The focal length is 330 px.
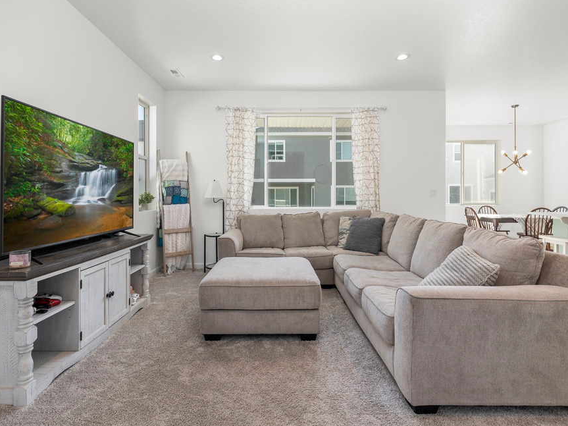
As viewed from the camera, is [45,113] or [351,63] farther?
[351,63]

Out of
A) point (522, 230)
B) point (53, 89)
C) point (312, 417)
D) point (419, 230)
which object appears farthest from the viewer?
point (522, 230)

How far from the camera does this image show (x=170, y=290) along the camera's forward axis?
3820 mm

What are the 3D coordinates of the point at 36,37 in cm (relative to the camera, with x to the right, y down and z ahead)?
(-179, -127, 227)

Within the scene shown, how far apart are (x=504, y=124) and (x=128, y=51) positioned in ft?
25.9

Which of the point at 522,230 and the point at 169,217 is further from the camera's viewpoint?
the point at 522,230

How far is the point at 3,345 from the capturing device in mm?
1713

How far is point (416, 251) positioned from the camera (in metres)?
2.95

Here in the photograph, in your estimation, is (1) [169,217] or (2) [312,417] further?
(1) [169,217]

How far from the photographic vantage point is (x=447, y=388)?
166 cm

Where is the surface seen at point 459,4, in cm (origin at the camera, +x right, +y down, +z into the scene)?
(146, -175, 271)

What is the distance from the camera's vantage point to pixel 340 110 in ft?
16.9

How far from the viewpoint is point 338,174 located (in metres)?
5.27

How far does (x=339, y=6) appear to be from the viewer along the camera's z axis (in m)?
2.73

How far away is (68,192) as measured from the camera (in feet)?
7.24

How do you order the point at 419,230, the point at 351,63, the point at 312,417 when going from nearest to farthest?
the point at 312,417 → the point at 419,230 → the point at 351,63

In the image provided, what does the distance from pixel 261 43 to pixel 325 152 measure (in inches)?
88.0

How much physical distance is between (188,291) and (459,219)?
21.6 feet

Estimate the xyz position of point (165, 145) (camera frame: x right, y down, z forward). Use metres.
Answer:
(-1.82, -1.04, 4.96)

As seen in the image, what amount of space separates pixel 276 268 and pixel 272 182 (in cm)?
262

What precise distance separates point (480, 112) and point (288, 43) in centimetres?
483

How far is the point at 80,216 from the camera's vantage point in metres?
2.36

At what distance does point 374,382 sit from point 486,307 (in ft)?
2.52
